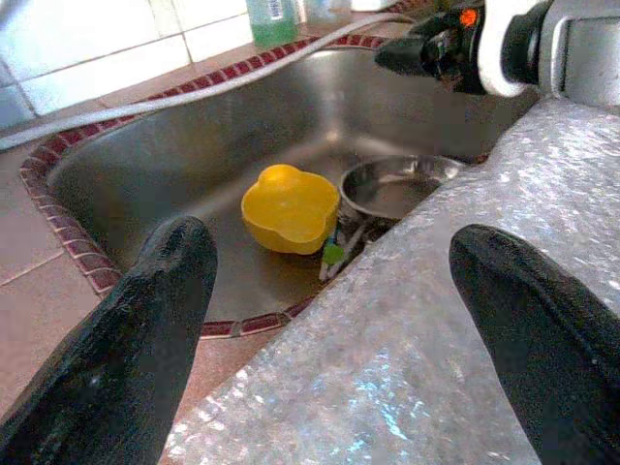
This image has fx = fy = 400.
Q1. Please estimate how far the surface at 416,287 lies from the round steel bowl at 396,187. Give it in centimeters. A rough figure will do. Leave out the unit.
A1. 38

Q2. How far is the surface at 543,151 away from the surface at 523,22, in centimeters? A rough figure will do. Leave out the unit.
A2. 11

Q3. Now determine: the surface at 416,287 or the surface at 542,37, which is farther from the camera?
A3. surface at 542,37

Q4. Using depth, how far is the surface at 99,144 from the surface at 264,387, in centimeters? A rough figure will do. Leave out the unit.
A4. 35

